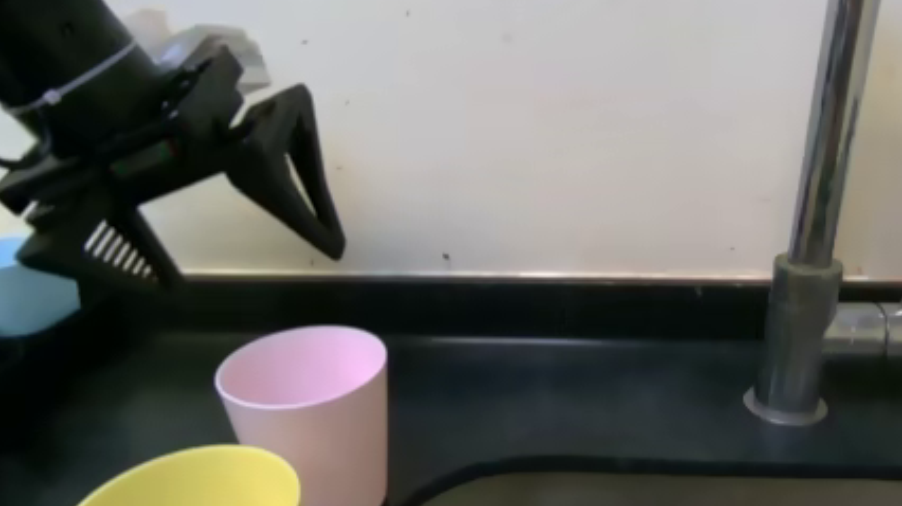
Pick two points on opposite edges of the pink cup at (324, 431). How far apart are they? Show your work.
Physical size ≈ 6.5 cm
Edge pixels: (236, 431), (386, 431)
Size in pixels = 386 − 236 = 150 px
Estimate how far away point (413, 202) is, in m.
0.49
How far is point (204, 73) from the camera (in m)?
0.28
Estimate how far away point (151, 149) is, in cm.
27.2
